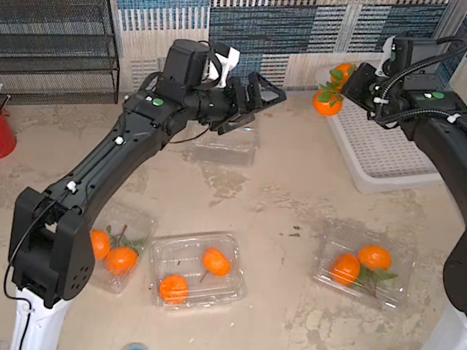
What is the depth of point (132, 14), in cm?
108.3
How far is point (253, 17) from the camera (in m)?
1.10
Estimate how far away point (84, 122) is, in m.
1.19
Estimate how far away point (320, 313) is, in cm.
87.3
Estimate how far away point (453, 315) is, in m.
0.56
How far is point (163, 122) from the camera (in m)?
0.65
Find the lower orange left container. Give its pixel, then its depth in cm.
(121, 261), 87.7 cm
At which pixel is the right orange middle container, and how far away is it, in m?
(213, 258), 0.888 m
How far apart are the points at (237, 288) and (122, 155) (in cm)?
37.1
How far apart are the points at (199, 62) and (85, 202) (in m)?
0.28
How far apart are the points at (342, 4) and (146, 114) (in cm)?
66.2
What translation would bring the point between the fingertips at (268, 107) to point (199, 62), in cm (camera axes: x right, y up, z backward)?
-13.0, 5.8, 13.1
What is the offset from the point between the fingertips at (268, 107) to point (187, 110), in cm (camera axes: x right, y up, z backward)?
-14.9, -1.6, 13.6
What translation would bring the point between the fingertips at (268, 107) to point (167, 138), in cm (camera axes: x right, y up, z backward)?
-17.9, -5.7, 15.3
